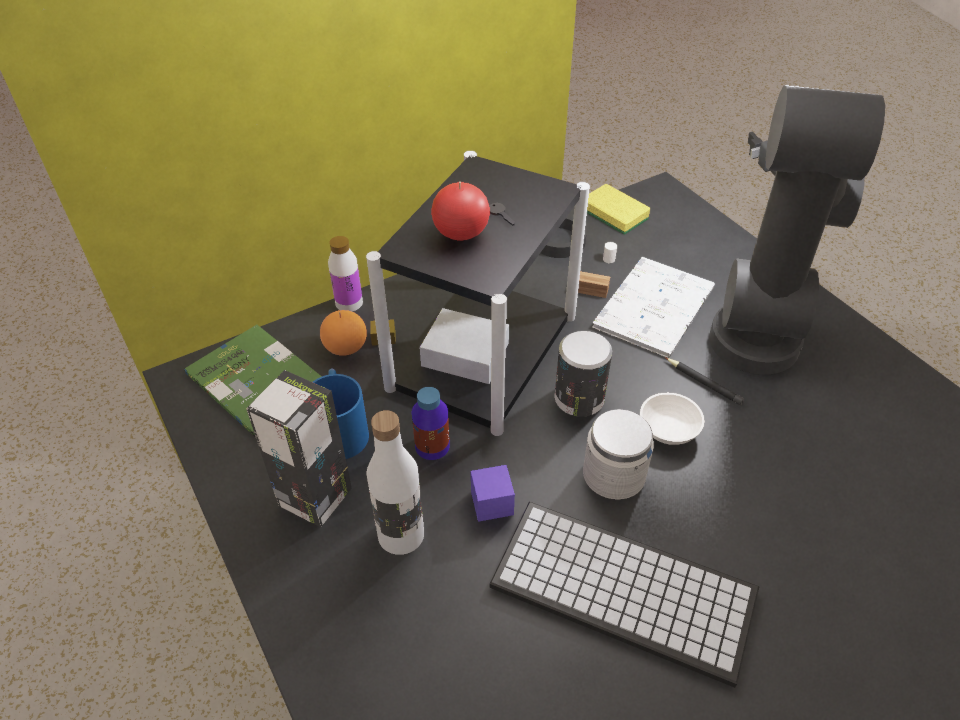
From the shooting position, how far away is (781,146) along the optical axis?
3.278 ft

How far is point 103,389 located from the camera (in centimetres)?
213.0

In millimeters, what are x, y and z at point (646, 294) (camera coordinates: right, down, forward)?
(278, -109, 1350)

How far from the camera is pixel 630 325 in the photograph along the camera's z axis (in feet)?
4.26

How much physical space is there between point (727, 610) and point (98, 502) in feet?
4.94

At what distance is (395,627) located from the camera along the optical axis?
96.2 centimetres

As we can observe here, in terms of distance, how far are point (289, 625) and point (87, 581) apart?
3.325 feet

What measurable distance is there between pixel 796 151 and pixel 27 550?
1.75 meters

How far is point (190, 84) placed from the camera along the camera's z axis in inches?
53.79

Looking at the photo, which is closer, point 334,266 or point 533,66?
point 334,266

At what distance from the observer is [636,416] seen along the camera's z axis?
1.06 meters

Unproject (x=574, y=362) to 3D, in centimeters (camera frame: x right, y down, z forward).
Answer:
(12.9, 0.3, 110.8)

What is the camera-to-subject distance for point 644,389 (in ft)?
4.00

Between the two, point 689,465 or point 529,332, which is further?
point 529,332

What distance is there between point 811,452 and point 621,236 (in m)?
0.53

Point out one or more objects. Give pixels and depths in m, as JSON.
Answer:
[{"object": "box", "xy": [459, 346], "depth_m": 1.202}]

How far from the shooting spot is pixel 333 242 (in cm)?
126.2

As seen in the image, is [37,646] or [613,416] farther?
[37,646]
